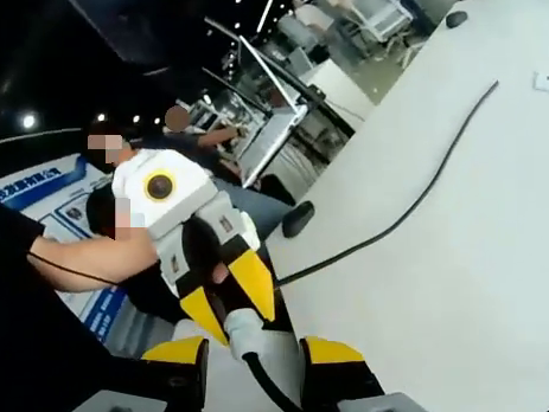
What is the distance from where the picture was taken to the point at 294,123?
0.590m

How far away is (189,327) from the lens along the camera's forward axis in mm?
366

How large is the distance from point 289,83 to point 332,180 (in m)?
0.333

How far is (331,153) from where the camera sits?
2376 mm

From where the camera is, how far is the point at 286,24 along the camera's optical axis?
12.221 feet

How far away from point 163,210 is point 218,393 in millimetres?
292

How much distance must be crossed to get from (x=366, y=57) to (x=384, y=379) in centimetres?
440.1

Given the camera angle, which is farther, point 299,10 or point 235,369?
point 299,10

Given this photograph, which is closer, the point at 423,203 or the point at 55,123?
the point at 423,203

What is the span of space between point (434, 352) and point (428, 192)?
0.226 metres

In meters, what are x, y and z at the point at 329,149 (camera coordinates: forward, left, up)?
(2.427, -0.550, 0.560)

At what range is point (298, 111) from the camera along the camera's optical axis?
0.585 meters

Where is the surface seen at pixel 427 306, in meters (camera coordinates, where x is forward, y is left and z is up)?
(0.226, -0.174, -0.107)

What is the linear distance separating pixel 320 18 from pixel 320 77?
7.273ft

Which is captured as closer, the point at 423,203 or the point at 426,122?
the point at 423,203

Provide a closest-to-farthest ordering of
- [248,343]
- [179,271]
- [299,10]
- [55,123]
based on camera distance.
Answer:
1. [248,343]
2. [179,271]
3. [55,123]
4. [299,10]

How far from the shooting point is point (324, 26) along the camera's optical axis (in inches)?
120.27

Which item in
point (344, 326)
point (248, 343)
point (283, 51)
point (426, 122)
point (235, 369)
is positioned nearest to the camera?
point (248, 343)

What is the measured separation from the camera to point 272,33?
160.35 inches

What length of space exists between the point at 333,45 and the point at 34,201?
4.312 m

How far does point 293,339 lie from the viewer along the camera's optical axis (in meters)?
0.414

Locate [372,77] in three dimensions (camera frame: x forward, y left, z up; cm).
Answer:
(289.0, -136.6, 172.7)

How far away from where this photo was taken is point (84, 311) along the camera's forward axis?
1145 millimetres
